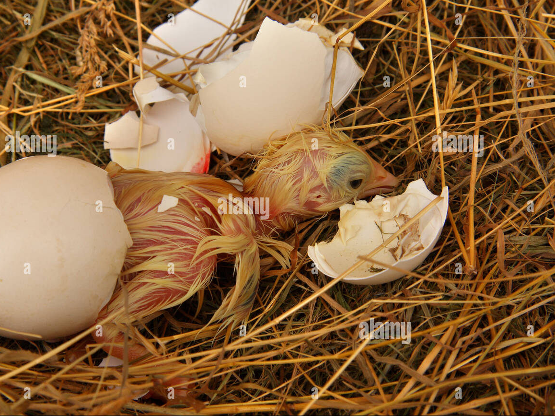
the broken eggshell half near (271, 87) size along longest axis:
1.5 inches
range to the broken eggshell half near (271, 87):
5.6 inches
